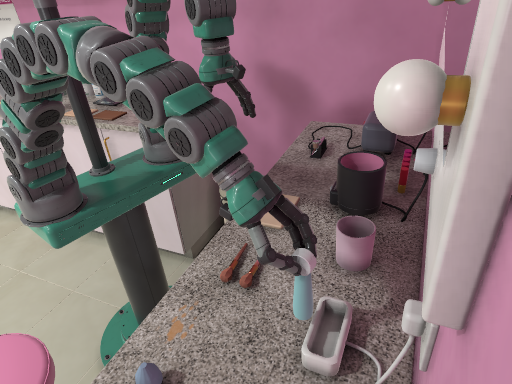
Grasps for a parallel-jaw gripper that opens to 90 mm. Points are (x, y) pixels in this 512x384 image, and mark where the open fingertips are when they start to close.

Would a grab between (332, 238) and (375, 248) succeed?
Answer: Yes

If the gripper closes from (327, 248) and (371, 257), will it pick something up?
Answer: No

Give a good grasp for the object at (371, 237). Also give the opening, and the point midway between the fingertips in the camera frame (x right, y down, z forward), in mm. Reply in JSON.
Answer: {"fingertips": [[333, 235], [377, 240]], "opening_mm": 90, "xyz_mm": [209, 98, 749]}

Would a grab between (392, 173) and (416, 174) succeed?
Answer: Yes

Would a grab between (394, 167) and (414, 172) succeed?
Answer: Yes

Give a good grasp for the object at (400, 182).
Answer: [[396, 172], [412, 174]]

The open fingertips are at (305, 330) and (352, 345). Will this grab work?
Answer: Yes

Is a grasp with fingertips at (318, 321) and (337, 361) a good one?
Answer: No

